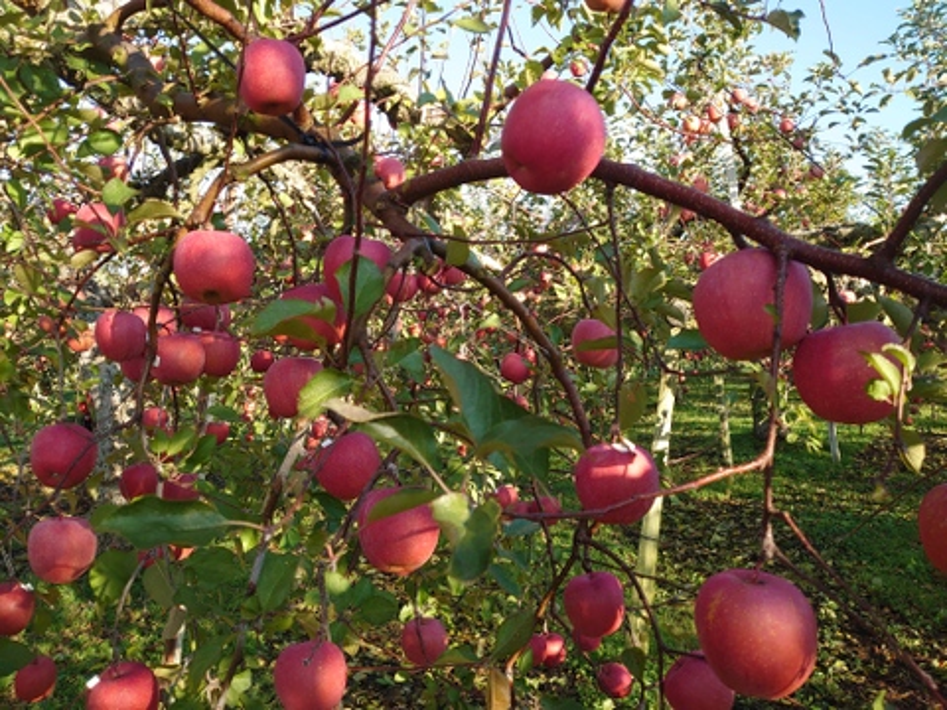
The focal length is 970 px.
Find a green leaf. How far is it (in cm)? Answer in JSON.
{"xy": [160, 521], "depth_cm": 63.9}
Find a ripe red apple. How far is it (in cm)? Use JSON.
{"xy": [756, 632], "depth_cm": 64.8}
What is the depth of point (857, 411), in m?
0.669
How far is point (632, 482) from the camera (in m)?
0.777
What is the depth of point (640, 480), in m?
0.783
